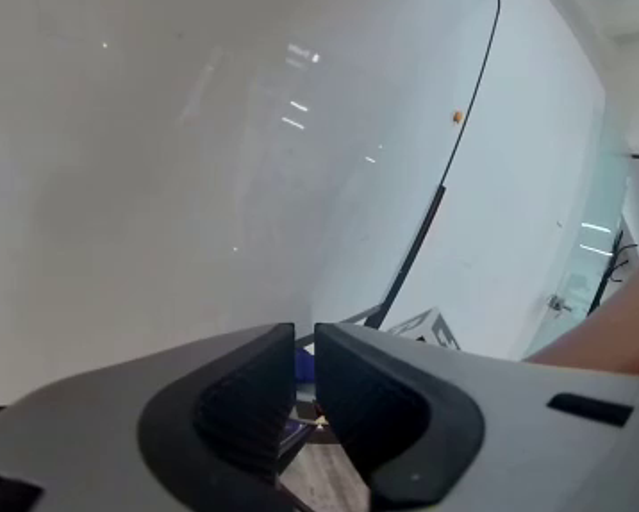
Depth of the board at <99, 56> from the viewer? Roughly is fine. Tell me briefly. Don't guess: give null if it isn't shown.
7 cm or so.

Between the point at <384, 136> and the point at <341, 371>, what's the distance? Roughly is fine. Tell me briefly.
About 26 cm apart.

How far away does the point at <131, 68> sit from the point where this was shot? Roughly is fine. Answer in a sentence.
It's 8 cm away.

